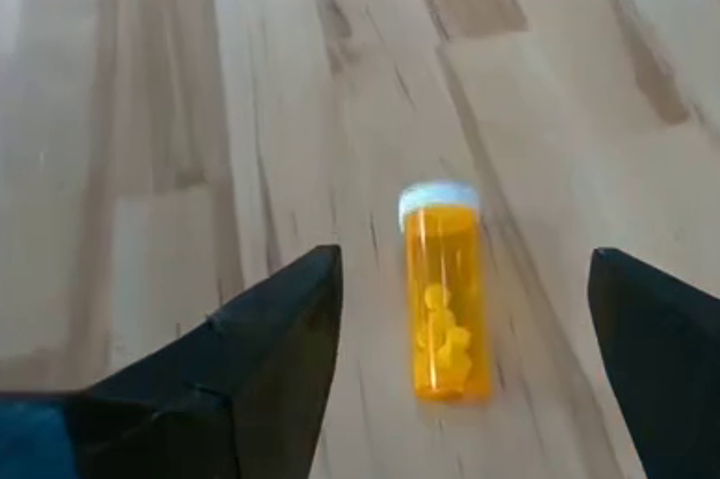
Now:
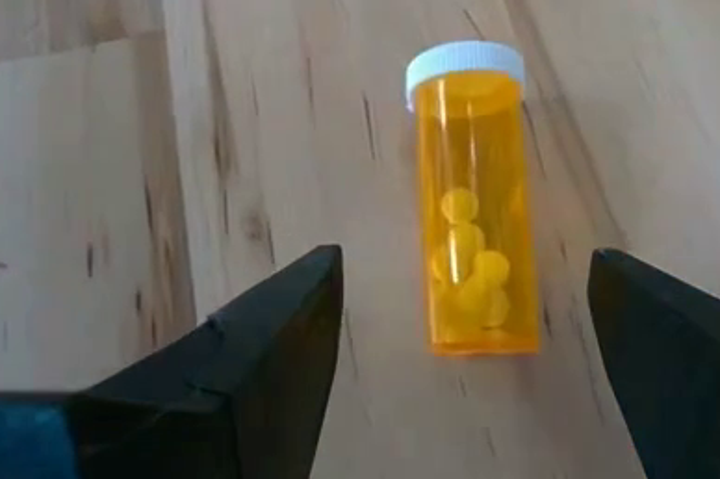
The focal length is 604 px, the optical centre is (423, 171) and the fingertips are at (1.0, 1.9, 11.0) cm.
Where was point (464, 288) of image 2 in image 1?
[439, 353]
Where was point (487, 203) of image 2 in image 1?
[454, 294]
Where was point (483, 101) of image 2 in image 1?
[451, 222]
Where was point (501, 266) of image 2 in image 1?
[464, 337]
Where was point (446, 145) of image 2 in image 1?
[425, 254]
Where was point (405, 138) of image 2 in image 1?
[399, 253]
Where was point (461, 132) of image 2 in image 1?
[435, 245]
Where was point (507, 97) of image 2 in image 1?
[468, 219]
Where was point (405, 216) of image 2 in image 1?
[398, 305]
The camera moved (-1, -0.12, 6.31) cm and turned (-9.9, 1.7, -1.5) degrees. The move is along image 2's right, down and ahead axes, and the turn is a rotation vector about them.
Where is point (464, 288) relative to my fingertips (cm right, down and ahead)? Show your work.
In image 1: (439, 353)
Lens distortion: small
Corrected for the turn = (439, 353) rotated by (9.9, -1.7, 1.5) degrees = (418, 244)
Parallax in x = 418 - 464 = -46 px
Pixels from centre = 418 - 423 = -5 px
Depth = (focal length · move right - pixels from centre · move ahead) / parallax = (604 · (-1) - (-5) · 6.31) / (-46) = (-604 - (-31.55)) / (-46) = -572.45 / (-46) = 12.4 cm
Right of the camera = (x - centre x) · depth / focal length = (464 - 423) · 12.4 / 604 = 0.8 cm
Down from the camera = (y - centre y) · depth / focal length = (288 - 171) · 12.4 / 604 = 2.4 cm
Offset = (right, down, depth) - fingertips = (0.8, 2.4, 12.4) - (1.0, 1.9, 11.0) = (-0.2, 0.5, 1.4) cm
Between the fingers? maybe
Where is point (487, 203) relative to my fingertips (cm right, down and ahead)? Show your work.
In image 1: (454, 294)
Lens distortion: small
Corrected for the turn = (454, 294) rotated by (9.9, -1.7, 1.5) degrees = (434, 188)
Parallax in x = 434 - 487 = -53 px
Pixels from centre = 434 - 423 = 11 px
Depth = (focal length · move right - pixels from centre · move ahead) / parallax = (604 · (-1) - 11 · 6.31) / (-53) = (-604 - 69.41) / (-53) = -673.41 / (-53) = 12.7 cm
Right of the camera = (x - centre x) · depth / focal length = (487 - 423) · 12.7 / 604 = 1.3 cm
Down from the camera = (y - centre y) · depth / focal length = (203 - 171) · 12.7 / 604 = 0.7 cm
Offset = (right, down, depth) - fingertips = (1.3, 0.7, 12.7) - (1.0, 1.9, 11.0) = (0.3, -1.2, 1.7) cm
Between the fingers? no
